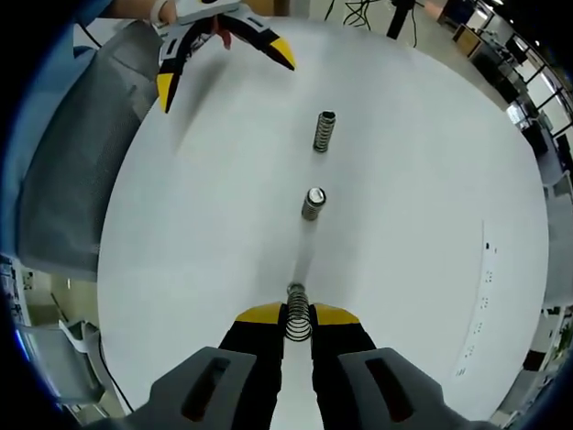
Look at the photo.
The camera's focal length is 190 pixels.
Depth reading at the spot at <358, 89> (cm)? Just the number.
22.6
Camera distance of the spot at <225, 215> (cm)? Just the number.
19.0
What depth would a depth sensor at the camera report for the spot at <369, 269> (cm)? Just the number.
17.6
What's the depth of the spot at <338, 175> in this frame (cm)? Just the number.
19.6
How far back from the lens is the spot at <414, 136> (cm)? Just the number.
20.9
Is the spot at <162, 143> less than 50 centimetres from the camera? True or false?
true
How far off is the spot at <421, 122> from whoever took this picture (cm)? Just the number.
21.5
